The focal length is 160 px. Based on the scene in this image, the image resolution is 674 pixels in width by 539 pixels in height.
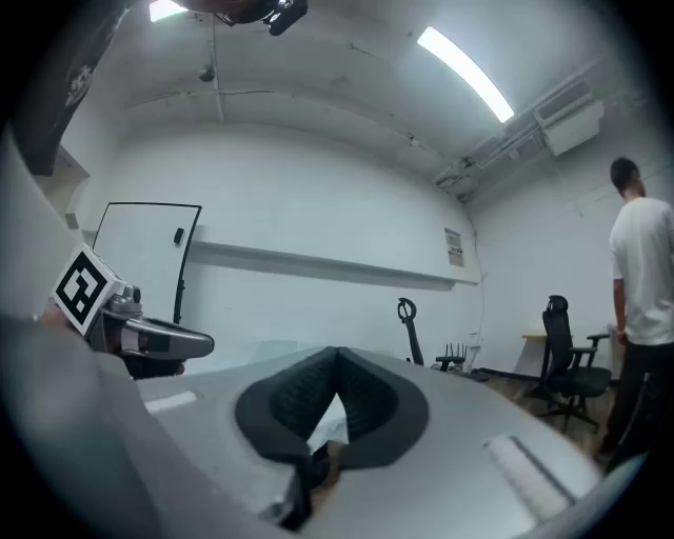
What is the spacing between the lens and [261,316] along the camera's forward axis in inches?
49.41

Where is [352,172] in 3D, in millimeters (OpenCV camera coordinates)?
(166, -1148, 1705)

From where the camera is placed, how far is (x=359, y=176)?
5.672 ft

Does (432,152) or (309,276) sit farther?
(432,152)

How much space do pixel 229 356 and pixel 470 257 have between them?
10.658 ft

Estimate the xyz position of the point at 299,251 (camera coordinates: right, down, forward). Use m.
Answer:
(-0.325, -0.153, 1.313)

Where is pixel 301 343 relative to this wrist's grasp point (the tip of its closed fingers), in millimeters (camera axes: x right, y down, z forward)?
(-300, 575, 1144)

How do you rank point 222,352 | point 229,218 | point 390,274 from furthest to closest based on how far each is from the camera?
point 390,274 → point 229,218 → point 222,352

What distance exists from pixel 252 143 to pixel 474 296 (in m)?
3.793

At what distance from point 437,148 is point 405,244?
1587mm

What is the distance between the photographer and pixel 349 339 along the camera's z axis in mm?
1462

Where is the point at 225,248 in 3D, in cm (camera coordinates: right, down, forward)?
(-98.7, -17.8, 122.5)

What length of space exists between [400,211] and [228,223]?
6.100 feet

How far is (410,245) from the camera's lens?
1.757 m

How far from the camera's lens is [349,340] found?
1.460 meters

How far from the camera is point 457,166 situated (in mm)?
1829

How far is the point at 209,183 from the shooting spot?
1143mm

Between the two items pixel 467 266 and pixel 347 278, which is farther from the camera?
pixel 467 266

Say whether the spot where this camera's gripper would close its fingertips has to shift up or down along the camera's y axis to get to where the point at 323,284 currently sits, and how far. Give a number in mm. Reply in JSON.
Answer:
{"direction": "down", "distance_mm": 95}

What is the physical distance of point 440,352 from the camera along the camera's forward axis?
180.7cm

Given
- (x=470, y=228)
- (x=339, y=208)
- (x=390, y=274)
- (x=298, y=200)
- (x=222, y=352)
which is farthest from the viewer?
(x=470, y=228)

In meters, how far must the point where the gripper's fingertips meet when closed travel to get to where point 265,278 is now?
1.374

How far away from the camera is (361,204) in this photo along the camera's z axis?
164.1 cm

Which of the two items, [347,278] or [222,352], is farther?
[347,278]

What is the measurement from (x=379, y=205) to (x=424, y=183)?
1.213 meters

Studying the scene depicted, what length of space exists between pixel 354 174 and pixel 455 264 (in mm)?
1878

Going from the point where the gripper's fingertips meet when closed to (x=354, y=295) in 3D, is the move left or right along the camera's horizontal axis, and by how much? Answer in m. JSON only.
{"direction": "right", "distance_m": 0.169}
